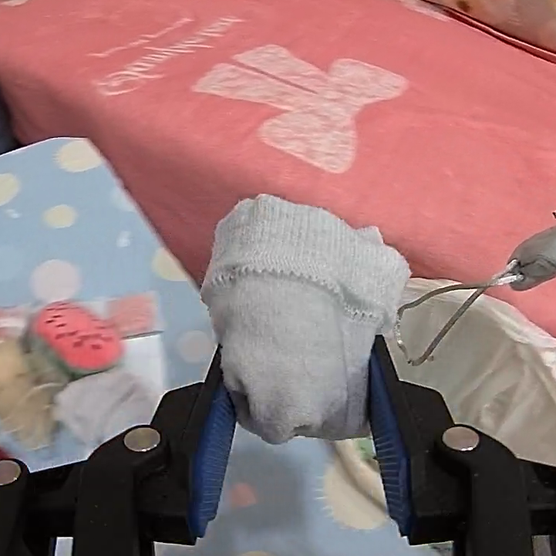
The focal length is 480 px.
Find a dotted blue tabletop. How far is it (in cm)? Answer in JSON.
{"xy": [7, 218], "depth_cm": 41.8}
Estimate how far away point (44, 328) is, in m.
0.307
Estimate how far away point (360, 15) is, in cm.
81.4
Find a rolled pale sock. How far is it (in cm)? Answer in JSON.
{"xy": [298, 317], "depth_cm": 10.2}
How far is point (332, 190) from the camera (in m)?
0.480
